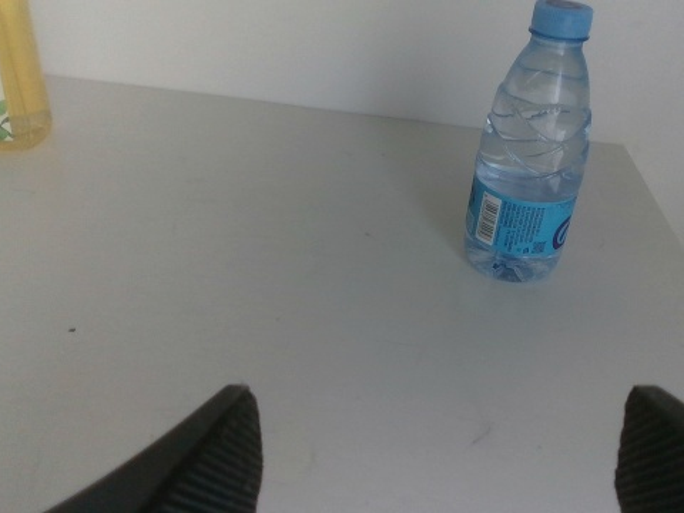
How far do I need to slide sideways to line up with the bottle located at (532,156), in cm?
6.2 cm to the right

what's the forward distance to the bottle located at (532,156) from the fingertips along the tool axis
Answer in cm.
Approx. 26.7 cm

